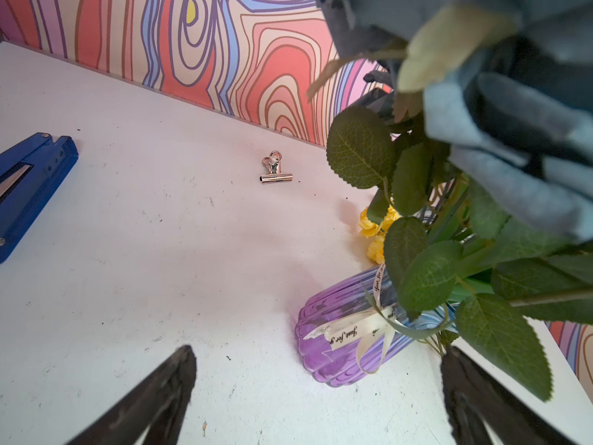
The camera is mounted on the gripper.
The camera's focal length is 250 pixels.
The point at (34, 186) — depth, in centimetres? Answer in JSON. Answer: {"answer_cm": 28.8}
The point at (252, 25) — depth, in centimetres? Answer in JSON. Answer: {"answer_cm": 43.6}
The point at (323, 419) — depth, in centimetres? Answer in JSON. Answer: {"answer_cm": 29.2}
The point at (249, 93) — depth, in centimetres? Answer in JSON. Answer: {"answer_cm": 52.2}
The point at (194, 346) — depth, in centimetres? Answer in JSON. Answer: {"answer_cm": 28.4}
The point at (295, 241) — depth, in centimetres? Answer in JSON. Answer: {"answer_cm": 41.6}
